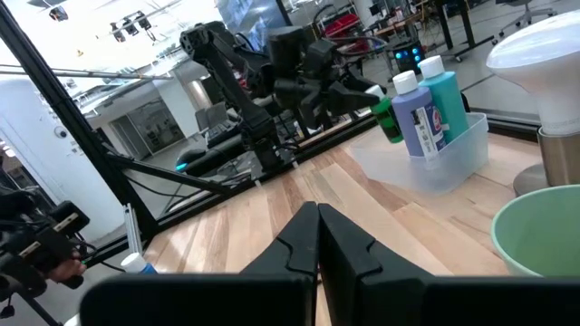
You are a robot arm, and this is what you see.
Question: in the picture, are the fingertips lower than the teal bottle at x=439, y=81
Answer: yes

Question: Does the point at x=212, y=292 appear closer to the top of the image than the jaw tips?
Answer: no

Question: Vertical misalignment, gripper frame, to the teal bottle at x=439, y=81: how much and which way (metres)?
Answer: 0.024 metres up

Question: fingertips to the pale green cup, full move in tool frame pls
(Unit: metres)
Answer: 0.145 metres to the right, 0.043 metres down, 0.062 metres forward

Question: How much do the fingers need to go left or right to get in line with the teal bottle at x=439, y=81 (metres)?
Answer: 0.186 metres to the right

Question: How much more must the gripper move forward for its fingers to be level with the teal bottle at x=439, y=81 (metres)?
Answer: 0.299 metres

